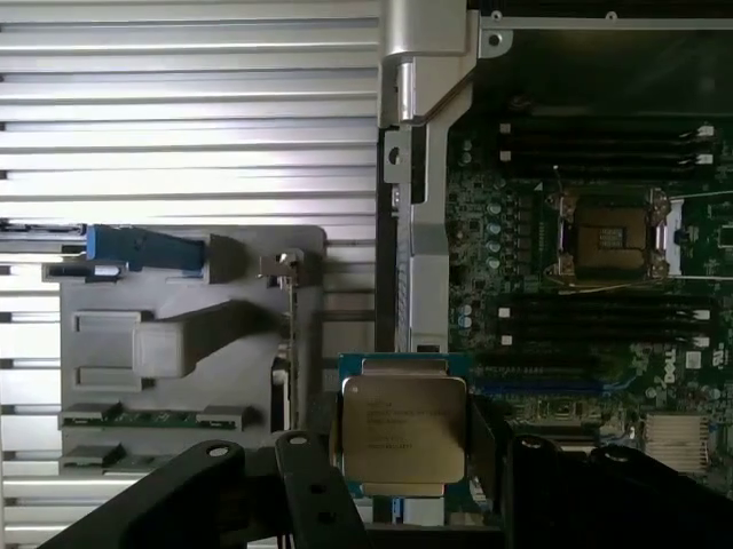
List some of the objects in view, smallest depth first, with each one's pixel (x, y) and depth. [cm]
1. gray metal computer case: [439, 58], 19.9 cm
2. blue plastic part: [138, 248], 24.1 cm
3. black memory slot: [518, 143], 34.0 cm
4. black memory slot: [592, 129], 34.4 cm
5. black memory slot: [629, 159], 34.4 cm
6. black memory slot: [515, 169], 34.5 cm
7. CPU socket: [604, 238], 34.8 cm
8. black memory slot: [679, 301], 34.8 cm
9. green computer motherboard: [591, 260], 34.9 cm
10. black memory slot: [641, 310], 34.9 cm
11. black memory slot: [569, 323], 34.9 cm
12. black memory slot: [545, 333], 35.0 cm
13. blue plastic part: [485, 388], 35.5 cm

